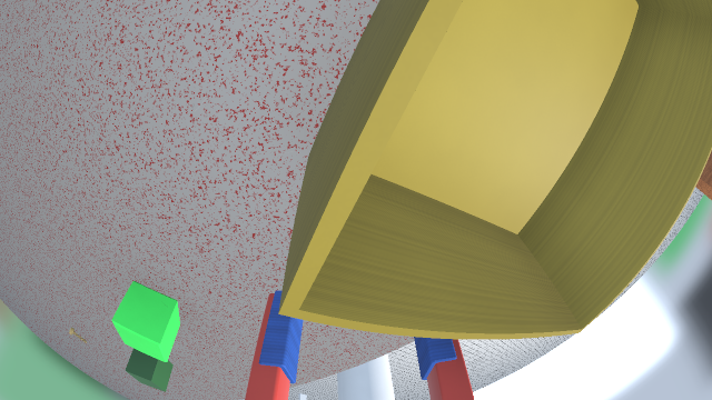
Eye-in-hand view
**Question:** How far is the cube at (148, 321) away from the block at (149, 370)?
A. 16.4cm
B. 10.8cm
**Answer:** A

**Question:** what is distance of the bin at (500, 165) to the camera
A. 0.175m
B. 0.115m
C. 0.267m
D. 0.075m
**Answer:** B

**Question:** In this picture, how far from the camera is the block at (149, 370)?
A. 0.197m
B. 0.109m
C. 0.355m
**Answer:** A

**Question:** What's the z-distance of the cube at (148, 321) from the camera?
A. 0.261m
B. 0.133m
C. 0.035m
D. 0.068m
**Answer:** B

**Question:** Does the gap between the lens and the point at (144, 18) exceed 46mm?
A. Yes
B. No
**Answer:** A

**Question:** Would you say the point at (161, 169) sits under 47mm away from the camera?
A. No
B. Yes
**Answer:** A

